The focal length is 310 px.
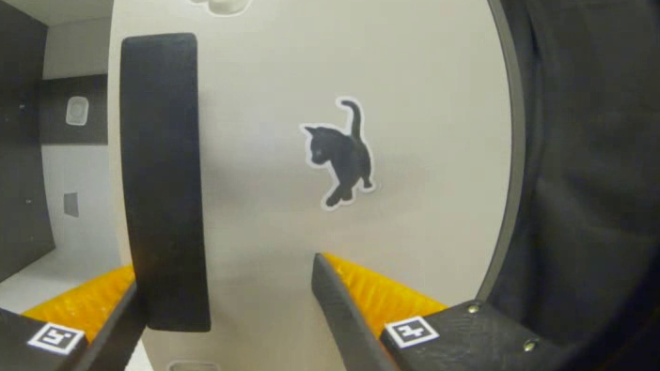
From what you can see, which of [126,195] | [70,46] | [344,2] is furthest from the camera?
[70,46]

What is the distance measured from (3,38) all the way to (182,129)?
0.383m

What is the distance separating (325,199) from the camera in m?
0.155

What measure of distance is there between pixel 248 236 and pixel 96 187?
1.161 feet

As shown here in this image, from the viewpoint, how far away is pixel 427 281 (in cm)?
19.6

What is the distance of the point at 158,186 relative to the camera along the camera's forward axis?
0.320 feet

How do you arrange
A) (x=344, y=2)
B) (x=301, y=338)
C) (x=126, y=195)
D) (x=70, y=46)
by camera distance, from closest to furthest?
(x=126, y=195) < (x=344, y=2) < (x=301, y=338) < (x=70, y=46)

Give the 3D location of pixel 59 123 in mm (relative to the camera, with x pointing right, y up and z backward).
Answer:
(-392, 91, -299)

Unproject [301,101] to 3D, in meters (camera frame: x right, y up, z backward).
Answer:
(-0.013, 0.046, -0.140)

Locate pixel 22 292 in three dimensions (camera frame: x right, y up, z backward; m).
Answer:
(-0.332, -0.177, -0.191)

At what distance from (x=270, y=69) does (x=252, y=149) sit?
0.046m

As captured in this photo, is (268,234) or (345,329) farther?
(268,234)

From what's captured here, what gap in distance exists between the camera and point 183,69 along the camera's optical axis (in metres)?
0.091

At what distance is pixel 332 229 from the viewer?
0.161 meters

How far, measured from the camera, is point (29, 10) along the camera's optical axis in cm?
17.7

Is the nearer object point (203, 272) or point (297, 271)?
point (203, 272)

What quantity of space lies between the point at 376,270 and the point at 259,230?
8.0 cm

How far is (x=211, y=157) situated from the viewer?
0.132 m

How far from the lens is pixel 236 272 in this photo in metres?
0.149

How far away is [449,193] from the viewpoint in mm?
184

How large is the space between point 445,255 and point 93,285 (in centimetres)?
20.5

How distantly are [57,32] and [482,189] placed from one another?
59.1cm
